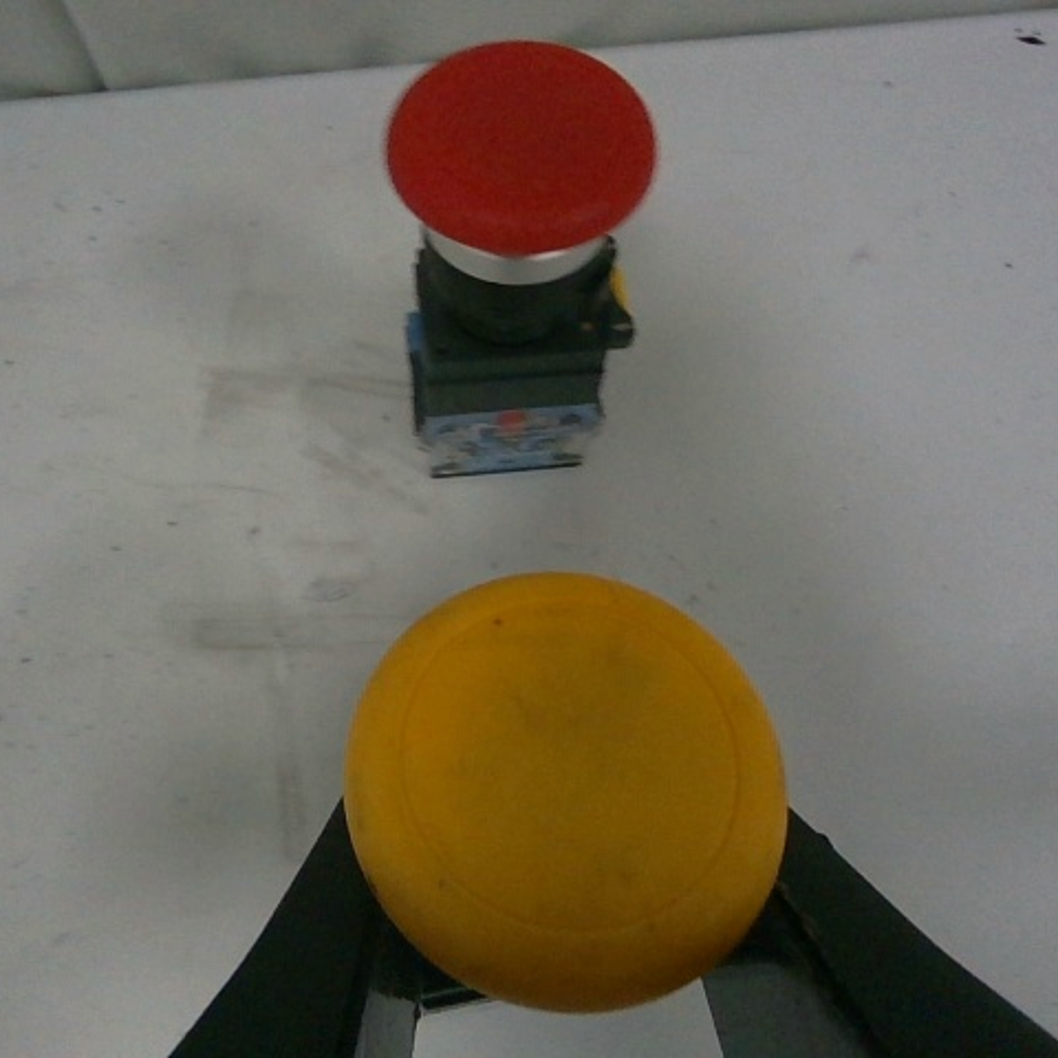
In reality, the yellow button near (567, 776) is four centimetres wide.
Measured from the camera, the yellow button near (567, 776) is seven centimetres away.
